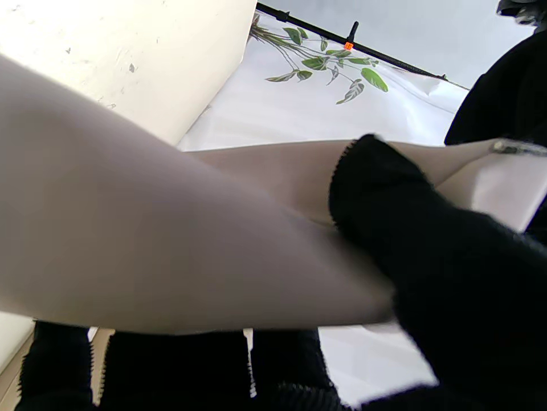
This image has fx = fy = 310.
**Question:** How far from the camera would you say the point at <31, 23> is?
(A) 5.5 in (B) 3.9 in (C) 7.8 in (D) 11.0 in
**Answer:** (C) 7.8 in

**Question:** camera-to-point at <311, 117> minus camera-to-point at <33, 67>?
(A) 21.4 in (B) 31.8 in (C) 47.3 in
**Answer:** (A) 21.4 in

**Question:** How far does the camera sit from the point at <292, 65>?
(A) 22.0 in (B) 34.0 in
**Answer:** (B) 34.0 in

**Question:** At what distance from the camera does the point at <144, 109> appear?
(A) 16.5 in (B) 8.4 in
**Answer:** (A) 16.5 in

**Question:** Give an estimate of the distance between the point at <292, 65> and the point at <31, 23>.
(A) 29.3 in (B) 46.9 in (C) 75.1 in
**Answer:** (A) 29.3 in

